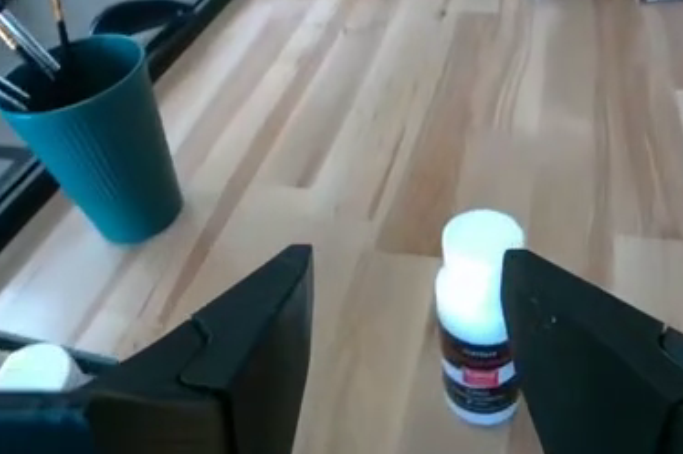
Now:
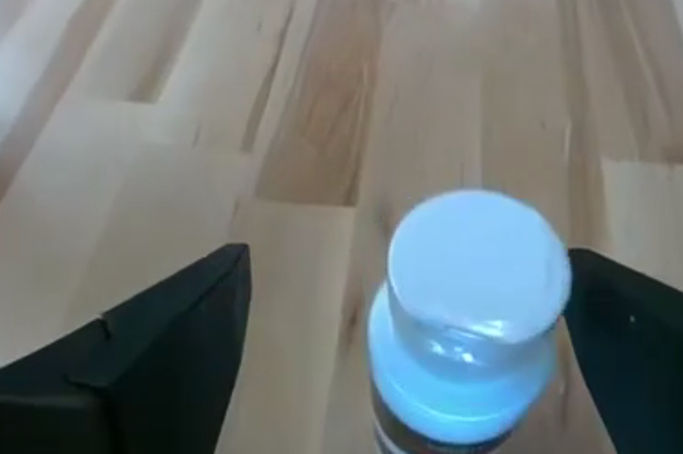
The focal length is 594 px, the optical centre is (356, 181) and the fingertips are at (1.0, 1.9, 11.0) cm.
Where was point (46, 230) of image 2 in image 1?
[240, 265]
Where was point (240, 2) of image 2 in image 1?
[368, 125]
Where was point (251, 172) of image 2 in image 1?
[372, 233]
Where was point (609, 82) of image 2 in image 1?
[626, 184]
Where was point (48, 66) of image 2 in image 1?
[239, 167]
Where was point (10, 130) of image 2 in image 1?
[216, 205]
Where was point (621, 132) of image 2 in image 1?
[631, 217]
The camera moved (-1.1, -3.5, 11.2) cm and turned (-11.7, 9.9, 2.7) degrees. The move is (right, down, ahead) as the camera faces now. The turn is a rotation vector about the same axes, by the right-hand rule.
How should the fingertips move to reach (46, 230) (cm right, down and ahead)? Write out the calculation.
Same point in image 1: (240, 265)
Lens distortion: small
Without the rotation = (240, 265) rotated by (11.7, -9.9, -2.7) degrees = (131, 152)
Disparity in x = 131 - 46 = 85 px
Pixels from centre = 131 - 356 = -225 px
Depth = (focal length × move right - pixels from centre × move ahead) / disparity = (594 × (-1.1) - (-225) × 11.2) / 85 = (-653.4 - (-2520)) / 85 = 1866.6 / 85 = 22.0 cm
Right of the camera = (x - centre x) × depth / focal length = (46 - 356) × 22.0 / 594 = -11.5 cm
Down from the camera = (y - centre y) × depth / focal length = (230 - 181) × 22.0 / 594 = 1.8 cm
From the fingertips = (right, down, depth) - fingertips = (-11.5, 1.8, 22.0) - (1.0, 1.9, 11.0) = (-12.5, -0.1, 11.0) cm
Would the fingertips close on that exact spot? no
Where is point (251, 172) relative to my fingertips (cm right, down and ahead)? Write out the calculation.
Same point in image 1: (372, 233)
Lens distortion: small
Without the rotation = (372, 233) rotated by (11.7, -9.9, -2.7) degrees = (268, 113)
Disparity in y = 113 - 172 = -59 px
Pixels from centre = 113 - 181 = -68 px
Depth = (focal length × move down - pixels from centre × move ahead) / disparity = (594 × (-3.5) - (-68) × 11.2) / (-59) = (-2079 - (-761.6)) / (-59) = -1317.4 / (-59) = 22.3 cm
Right of the camera = (x - centre x) × depth / focal length = (251 - 356) × 22.3 / 594 = -3.9 cm
Down from the camera = (y - centre y) × depth / focal length = (172 - 181) × 22.3 / 594 = -0.3 cm
From the fingertips = (right, down, depth) - fingertips = (-3.9, -0.3, 22.3) - (1.0, 1.9, 11.0) = (-4.9, -2.2, 11.3) cm
Would the fingertips close on that exact spot? no
